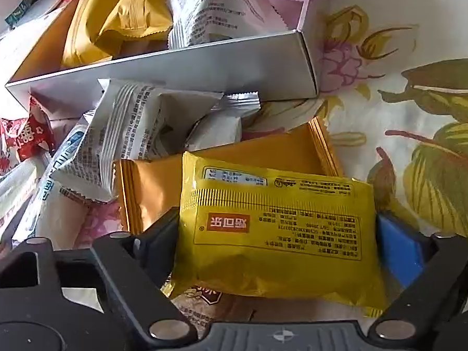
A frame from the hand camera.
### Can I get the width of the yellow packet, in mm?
41 mm

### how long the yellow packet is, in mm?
64 mm

